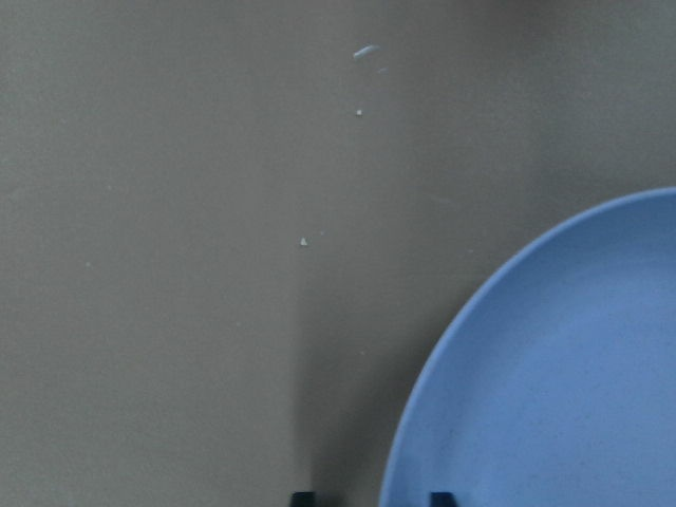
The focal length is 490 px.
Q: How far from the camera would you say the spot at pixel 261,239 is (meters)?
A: 0.166
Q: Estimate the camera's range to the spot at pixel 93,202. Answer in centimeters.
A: 15.9
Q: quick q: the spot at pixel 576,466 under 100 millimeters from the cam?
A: No.
